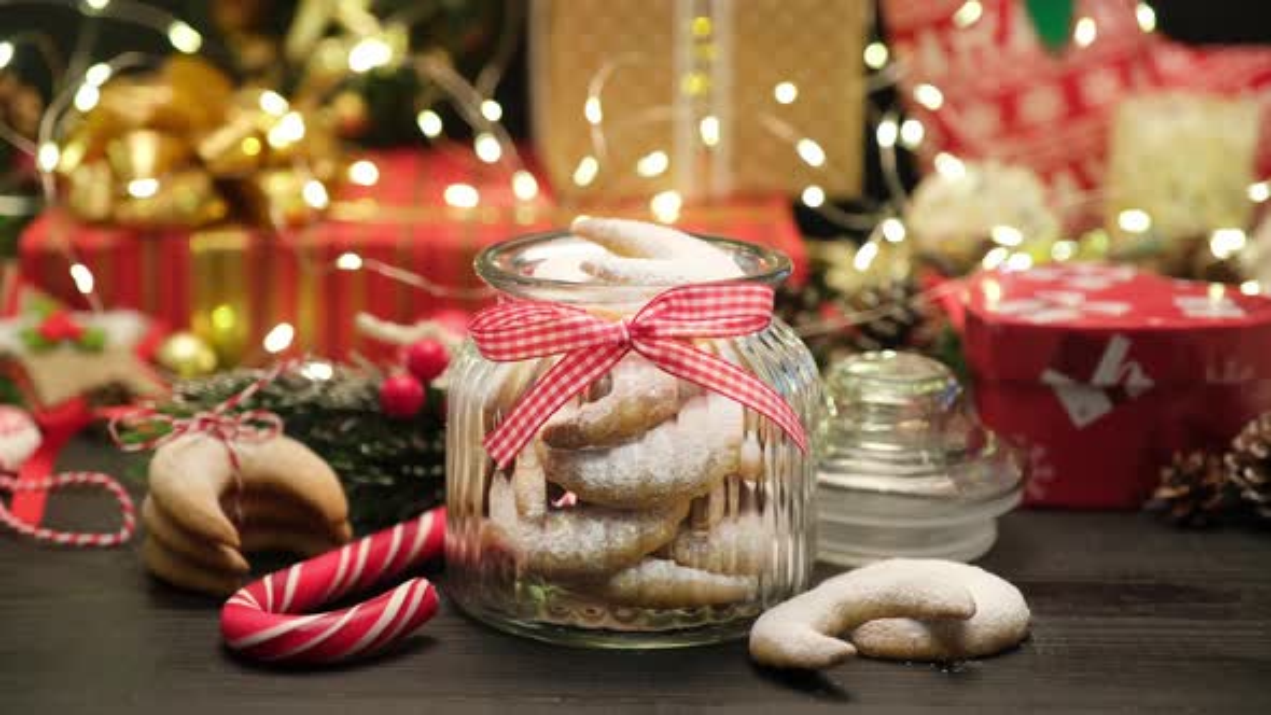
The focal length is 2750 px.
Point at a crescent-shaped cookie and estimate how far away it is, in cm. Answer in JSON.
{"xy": [852, 610], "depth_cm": 80.6}
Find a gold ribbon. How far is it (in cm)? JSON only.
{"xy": [197, 153], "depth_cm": 116.7}
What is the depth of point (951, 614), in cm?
80.4
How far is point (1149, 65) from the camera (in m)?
1.232
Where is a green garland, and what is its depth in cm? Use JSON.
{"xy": [347, 436], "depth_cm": 93.2}
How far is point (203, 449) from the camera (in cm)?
86.4
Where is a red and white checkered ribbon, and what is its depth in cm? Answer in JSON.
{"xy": [617, 341], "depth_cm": 79.8}
